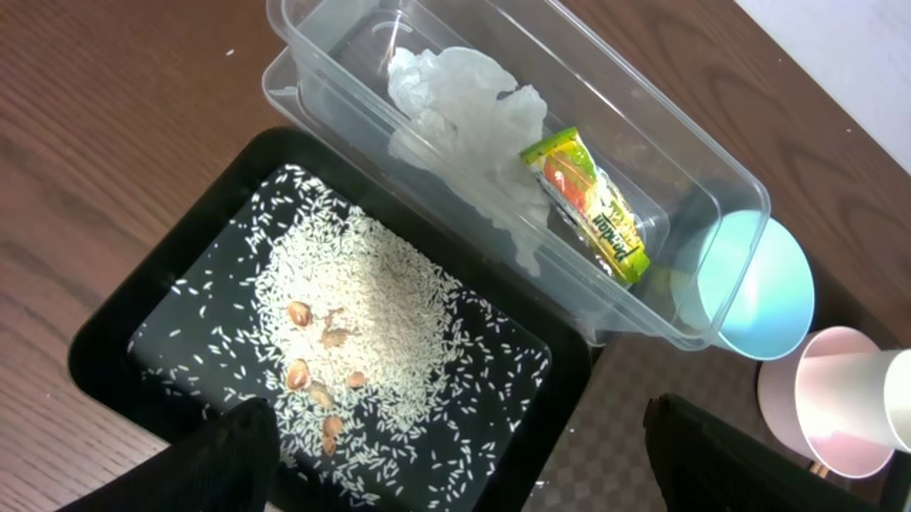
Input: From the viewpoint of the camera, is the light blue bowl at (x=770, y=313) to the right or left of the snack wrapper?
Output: right
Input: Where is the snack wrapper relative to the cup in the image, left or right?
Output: left
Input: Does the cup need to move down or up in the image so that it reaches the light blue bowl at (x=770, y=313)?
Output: up
